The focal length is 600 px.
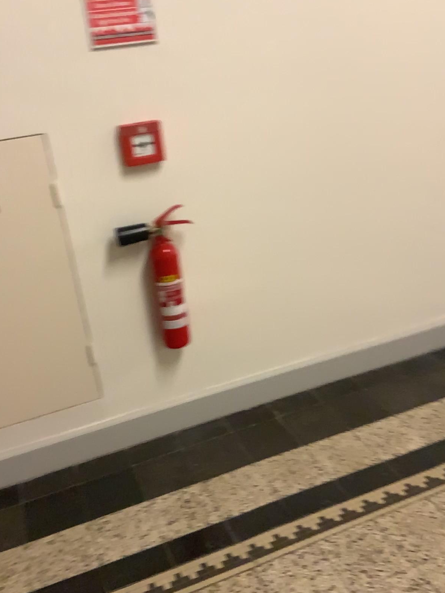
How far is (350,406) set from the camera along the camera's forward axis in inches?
97.2

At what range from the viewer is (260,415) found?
2.47 metres

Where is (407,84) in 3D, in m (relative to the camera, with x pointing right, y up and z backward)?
(0.71, 0.81, -2.30)

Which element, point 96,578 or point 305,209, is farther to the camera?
point 305,209

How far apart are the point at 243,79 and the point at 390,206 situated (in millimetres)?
826

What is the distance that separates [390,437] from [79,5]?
1.81 meters

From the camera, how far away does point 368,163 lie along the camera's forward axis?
2.36 m

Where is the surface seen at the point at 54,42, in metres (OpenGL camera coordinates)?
(-0.51, 0.78, -1.81)

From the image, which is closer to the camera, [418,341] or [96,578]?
[96,578]

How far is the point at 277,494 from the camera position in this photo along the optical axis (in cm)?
205

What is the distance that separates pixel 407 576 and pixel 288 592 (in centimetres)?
33

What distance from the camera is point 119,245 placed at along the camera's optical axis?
2110 mm

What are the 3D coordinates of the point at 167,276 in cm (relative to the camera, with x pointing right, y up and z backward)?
(-20, 7, -214)

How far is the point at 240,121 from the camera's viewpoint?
212 cm

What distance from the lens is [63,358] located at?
2.18 meters

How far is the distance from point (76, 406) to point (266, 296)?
840 millimetres

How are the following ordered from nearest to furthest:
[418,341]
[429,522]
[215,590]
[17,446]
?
[215,590]
[429,522]
[17,446]
[418,341]

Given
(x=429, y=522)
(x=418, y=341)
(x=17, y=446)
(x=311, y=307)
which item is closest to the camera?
(x=429, y=522)

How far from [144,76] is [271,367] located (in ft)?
4.11

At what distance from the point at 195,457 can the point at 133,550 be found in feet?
1.50

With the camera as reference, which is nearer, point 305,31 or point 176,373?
point 305,31

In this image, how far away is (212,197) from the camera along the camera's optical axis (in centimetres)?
218

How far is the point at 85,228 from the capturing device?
2041 millimetres
